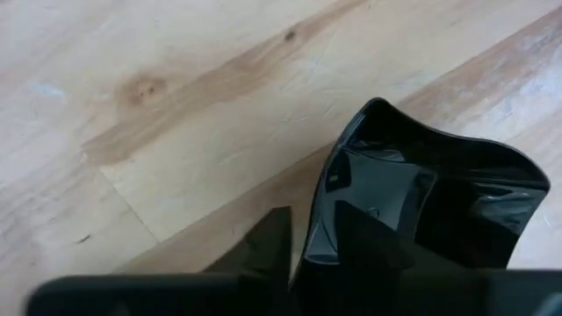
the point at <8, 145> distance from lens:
10 cm
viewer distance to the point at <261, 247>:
7 cm
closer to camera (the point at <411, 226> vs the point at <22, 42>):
The point at <22, 42>
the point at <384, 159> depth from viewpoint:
12 cm
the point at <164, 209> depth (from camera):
12 cm
